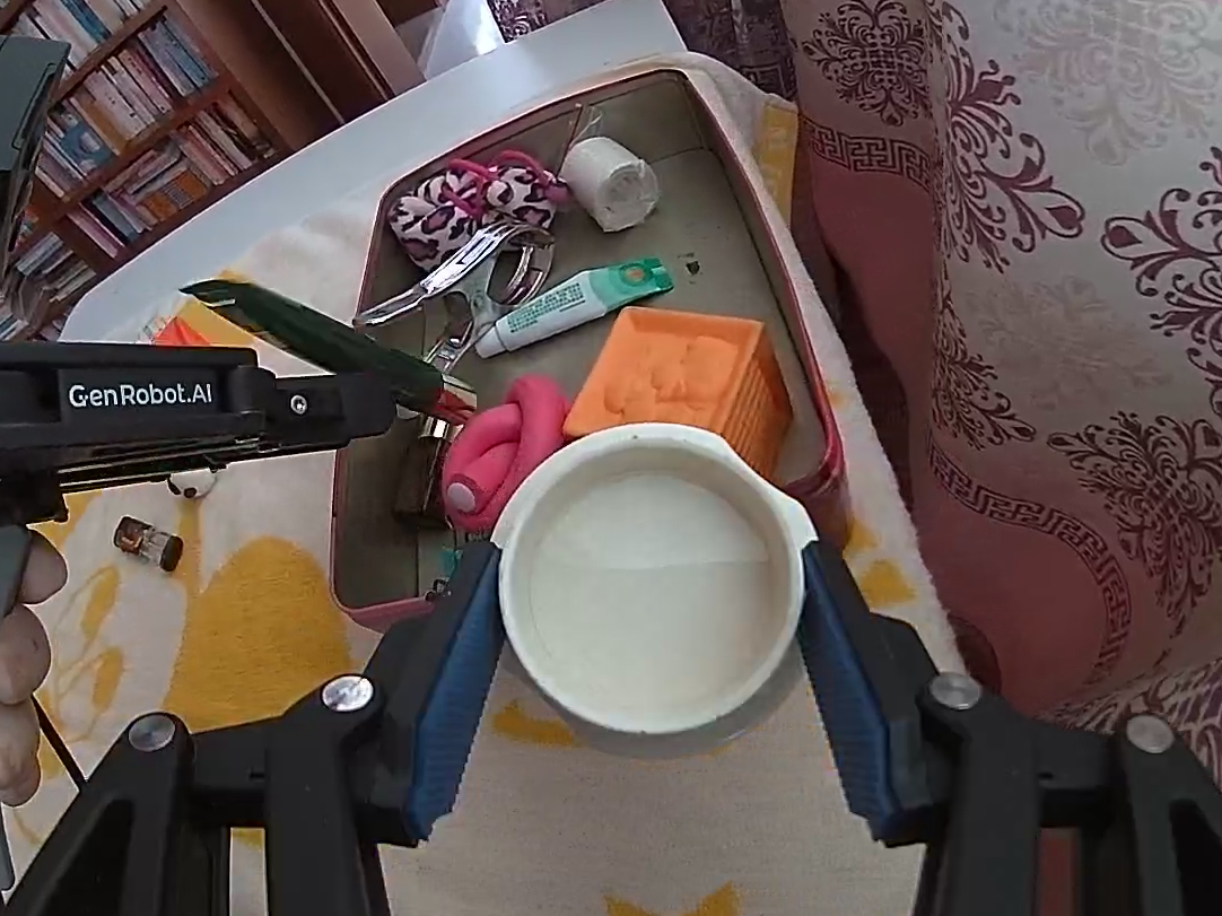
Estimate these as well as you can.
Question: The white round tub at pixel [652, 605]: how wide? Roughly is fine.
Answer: Close to 5 centimetres.

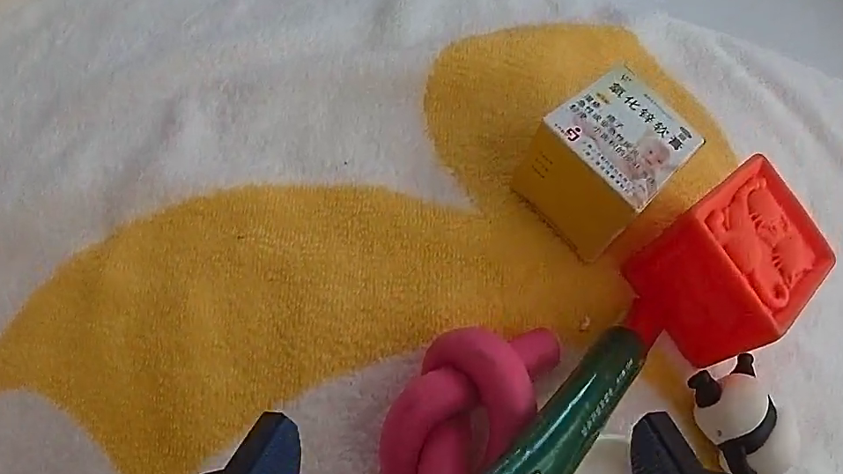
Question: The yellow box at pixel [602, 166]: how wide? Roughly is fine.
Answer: Close to 4 centimetres.

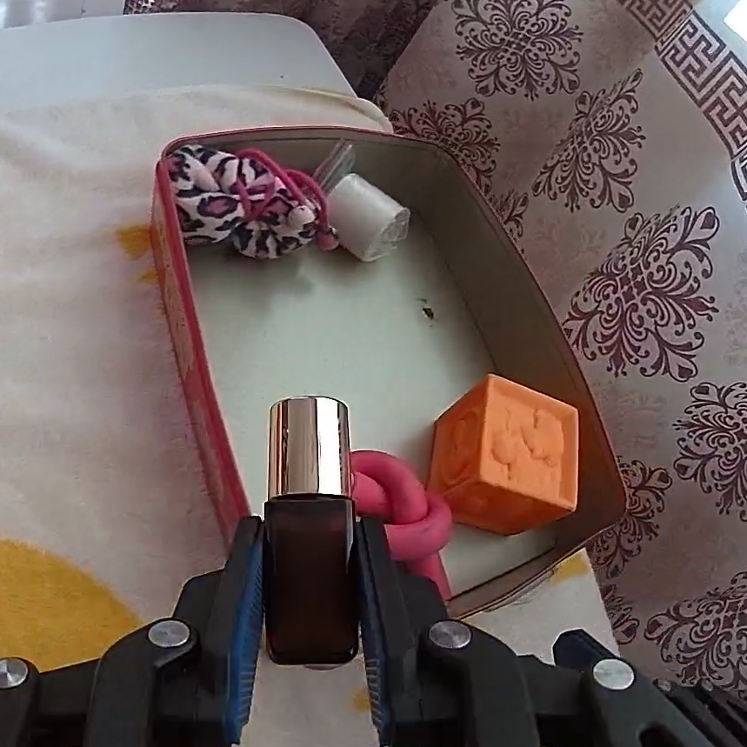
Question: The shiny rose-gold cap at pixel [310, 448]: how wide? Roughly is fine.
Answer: Close to 2 centimetres.

